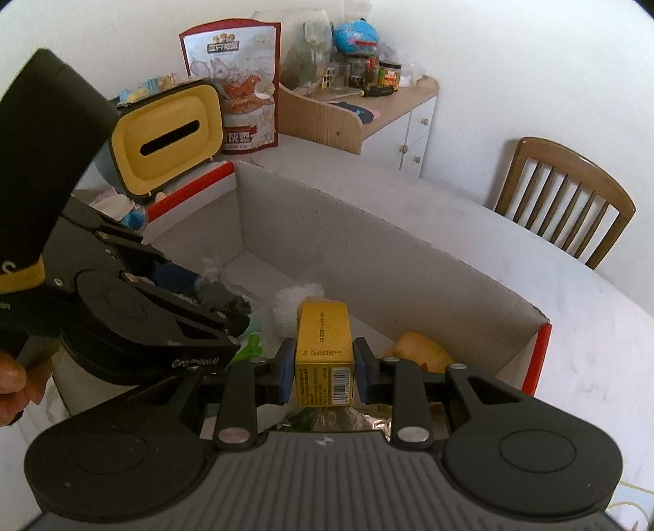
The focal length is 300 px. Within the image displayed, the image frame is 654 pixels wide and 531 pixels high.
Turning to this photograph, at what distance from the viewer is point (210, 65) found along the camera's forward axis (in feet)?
1.24

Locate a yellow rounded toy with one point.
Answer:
[421,351]

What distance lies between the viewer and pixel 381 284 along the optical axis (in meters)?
0.23

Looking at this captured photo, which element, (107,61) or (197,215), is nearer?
(197,215)

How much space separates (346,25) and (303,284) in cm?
90.8

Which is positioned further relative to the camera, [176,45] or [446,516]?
[176,45]

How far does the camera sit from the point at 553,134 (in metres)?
0.70

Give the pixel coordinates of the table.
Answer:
[552,286]

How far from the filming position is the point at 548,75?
59.2 centimetres

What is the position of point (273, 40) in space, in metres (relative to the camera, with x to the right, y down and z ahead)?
(-0.073, -0.340, 0.350)

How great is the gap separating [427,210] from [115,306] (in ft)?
1.27

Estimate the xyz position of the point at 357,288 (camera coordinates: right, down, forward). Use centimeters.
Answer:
(2.8, 1.3, 24.9)

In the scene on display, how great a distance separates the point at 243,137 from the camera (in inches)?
18.22

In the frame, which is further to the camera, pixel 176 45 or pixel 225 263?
pixel 176 45

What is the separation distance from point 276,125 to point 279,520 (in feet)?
1.72

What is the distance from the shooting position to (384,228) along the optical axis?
0.20 meters

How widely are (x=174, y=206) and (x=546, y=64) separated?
1043 millimetres

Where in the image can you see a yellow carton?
[325, 347]

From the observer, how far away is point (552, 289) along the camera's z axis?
0.31 m

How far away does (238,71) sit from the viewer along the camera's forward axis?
38.3 centimetres
